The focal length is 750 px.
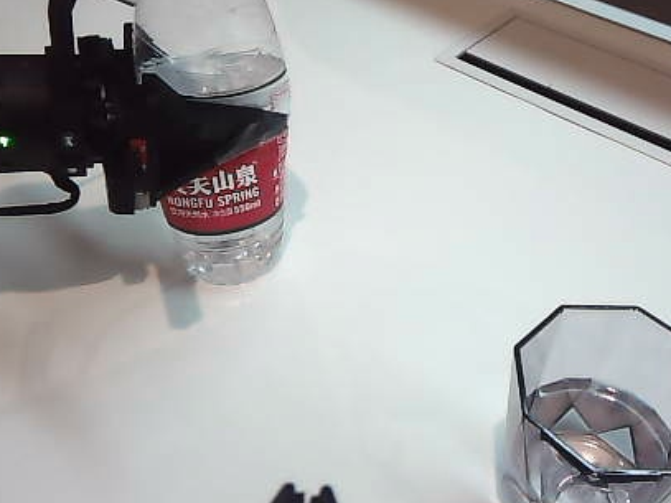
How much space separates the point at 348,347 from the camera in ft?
1.416

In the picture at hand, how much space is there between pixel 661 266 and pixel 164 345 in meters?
0.308

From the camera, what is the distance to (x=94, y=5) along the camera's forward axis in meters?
0.728

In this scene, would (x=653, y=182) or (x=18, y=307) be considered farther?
(x=653, y=182)

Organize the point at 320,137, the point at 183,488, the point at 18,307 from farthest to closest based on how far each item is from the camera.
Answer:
the point at 320,137 → the point at 18,307 → the point at 183,488

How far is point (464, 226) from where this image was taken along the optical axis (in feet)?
1.632

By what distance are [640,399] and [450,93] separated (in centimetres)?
33.9

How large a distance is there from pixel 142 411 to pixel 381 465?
131 millimetres

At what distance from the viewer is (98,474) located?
0.386 meters

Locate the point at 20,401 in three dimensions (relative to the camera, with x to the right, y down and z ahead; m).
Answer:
(-0.169, 0.080, 0.419)

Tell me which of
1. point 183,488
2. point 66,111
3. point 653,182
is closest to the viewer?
point 66,111

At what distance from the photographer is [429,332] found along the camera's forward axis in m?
0.436

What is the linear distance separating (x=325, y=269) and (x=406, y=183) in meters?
0.099

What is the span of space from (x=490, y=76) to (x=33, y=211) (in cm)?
36.7

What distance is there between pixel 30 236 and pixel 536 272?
33.0 cm

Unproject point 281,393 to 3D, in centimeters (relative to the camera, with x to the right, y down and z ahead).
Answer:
(-2.9, 7.7, 41.3)

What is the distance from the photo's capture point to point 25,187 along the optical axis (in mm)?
542

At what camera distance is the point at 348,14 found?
0.704m

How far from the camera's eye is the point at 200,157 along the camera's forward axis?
0.366 metres

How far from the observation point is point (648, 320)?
306mm

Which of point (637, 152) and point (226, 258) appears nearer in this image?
point (226, 258)

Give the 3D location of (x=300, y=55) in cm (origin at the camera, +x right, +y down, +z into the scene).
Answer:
(-3.0, -17.2, 65.4)

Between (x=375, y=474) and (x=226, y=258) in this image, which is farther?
(x=226, y=258)
